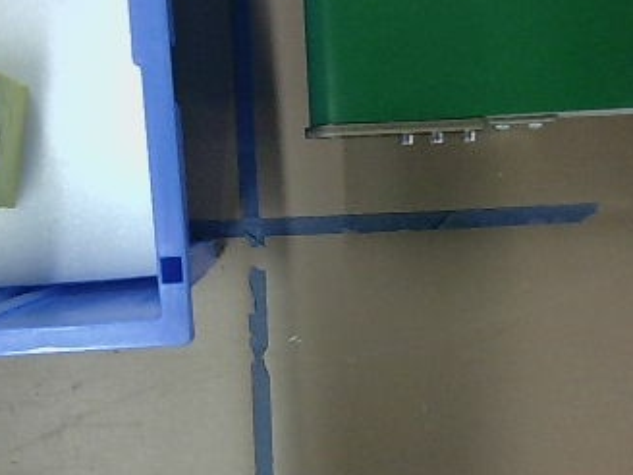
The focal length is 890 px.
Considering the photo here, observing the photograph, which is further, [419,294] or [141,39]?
[419,294]

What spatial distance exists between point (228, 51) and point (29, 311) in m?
0.173

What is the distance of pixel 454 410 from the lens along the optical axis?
0.477m

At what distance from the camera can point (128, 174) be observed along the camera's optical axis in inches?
17.49

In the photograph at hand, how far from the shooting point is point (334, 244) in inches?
18.54

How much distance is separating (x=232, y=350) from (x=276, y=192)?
0.087m

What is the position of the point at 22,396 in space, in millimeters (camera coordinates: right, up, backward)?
(-159, -86, -473)

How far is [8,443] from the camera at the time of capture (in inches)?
18.69

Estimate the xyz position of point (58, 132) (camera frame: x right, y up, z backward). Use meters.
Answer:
(-0.130, 0.053, -0.443)

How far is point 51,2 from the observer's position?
17.38 inches

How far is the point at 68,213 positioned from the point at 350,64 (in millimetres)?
161

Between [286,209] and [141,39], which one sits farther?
[286,209]

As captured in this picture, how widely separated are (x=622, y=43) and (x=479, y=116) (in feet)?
0.224

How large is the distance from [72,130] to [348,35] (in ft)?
0.488

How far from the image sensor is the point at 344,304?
0.473 meters

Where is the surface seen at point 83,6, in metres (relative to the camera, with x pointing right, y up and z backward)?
(-0.116, 0.115, -0.442)

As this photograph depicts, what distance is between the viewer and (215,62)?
0.465 metres

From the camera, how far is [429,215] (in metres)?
0.471

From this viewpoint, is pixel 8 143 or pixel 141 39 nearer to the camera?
pixel 141 39

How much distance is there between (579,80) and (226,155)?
178 mm

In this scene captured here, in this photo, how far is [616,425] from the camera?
18.83 inches
